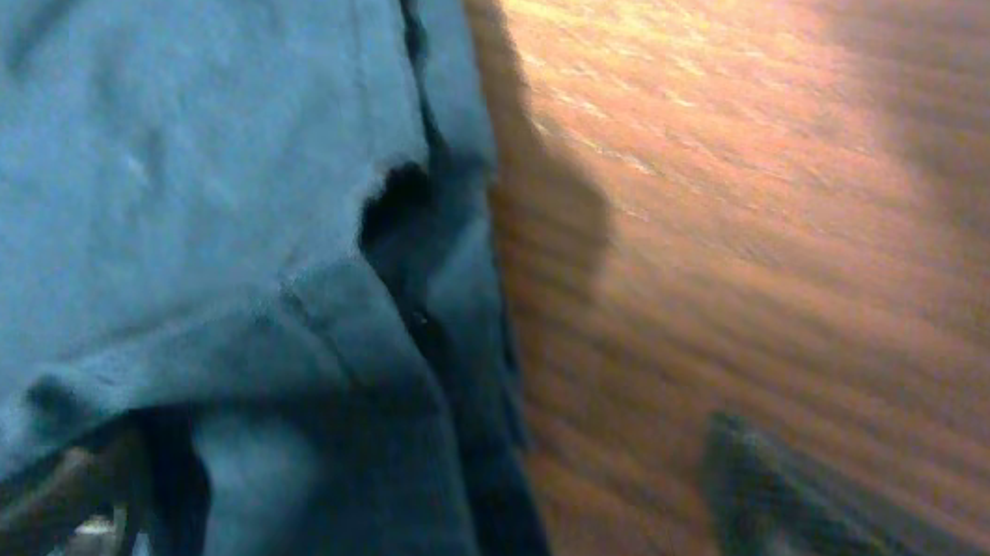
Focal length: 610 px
Lining up the fingers on the navy fabric seen at column 163, row 140 means moving them 0.061 meters to the left and 0.034 meters up.
The navy fabric seen at column 163, row 140 lies ahead of the gripper tips, along the gripper axis, by 0.066 meters.
